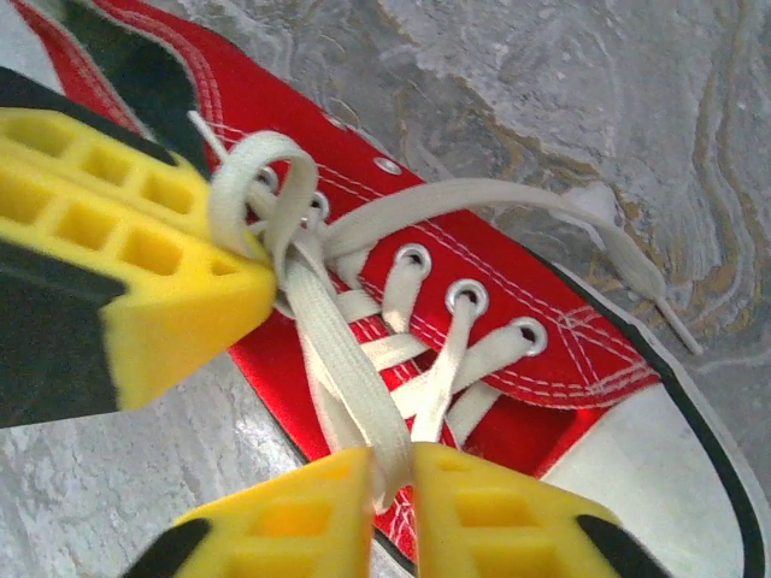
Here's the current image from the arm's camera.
If every pixel's x is replaced by image width minus x, does the marble @ (641, 99) then sit to the left or right of the shoe @ (504, 360)?
left

To find the marble @ (641, 99) in a copy of this photo rotated 180 degrees, should you look on the right or left?
left

Printing this photo line by line beginning at the top, would the marble @ (641, 99) start printing later than the shoe @ (504, 360)?
no

